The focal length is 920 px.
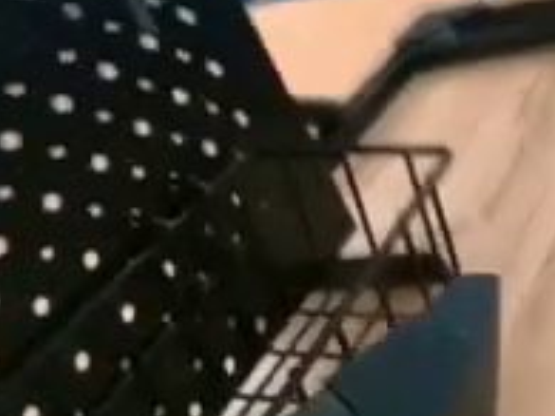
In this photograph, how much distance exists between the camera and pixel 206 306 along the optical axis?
402 mm

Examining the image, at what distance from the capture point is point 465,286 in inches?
3.95

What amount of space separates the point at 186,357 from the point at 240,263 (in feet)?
0.160

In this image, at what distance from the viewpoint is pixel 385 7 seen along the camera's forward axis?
0.953 metres

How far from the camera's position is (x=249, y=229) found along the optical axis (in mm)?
425

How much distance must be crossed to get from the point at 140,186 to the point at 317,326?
11.1 centimetres

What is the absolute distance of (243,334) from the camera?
41.7 centimetres

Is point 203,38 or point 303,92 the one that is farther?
point 303,92

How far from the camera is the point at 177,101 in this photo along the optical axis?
40.1cm

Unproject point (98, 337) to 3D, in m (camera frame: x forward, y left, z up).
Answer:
(0.360, 0.060, -0.046)

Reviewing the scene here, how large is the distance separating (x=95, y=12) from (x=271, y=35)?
2.164ft

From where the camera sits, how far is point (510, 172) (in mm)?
513

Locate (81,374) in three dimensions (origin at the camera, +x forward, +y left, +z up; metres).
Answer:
(0.354, 0.065, -0.058)

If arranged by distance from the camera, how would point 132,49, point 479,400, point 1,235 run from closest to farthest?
point 479,400 → point 1,235 → point 132,49

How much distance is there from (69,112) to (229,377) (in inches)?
4.97

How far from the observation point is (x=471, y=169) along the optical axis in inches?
21.18

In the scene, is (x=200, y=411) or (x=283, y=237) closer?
(x=200, y=411)
